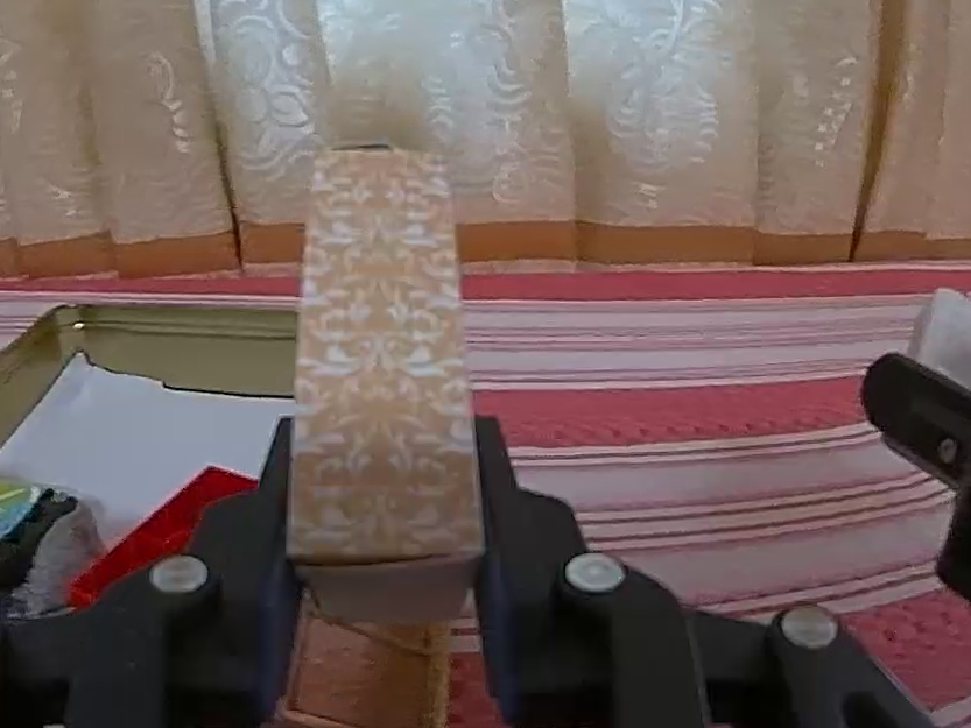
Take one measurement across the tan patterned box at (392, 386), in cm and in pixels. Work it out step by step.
True span: about 2.4 cm
Edge pixels: (296, 386), (468, 386)
Span in the image = 468 - 296 = 172 px
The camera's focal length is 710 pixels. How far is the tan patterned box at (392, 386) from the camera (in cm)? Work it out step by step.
Depth = focal length * true span / span in the image = 710 * 2.4 / 172 = 9.9 cm
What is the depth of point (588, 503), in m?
0.27
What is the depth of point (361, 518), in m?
0.09
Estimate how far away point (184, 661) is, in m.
0.07
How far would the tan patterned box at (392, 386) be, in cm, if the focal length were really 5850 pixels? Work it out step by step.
Depth = focal length * true span / span in the image = 5850 * 2.4 / 172 = 81.6 cm
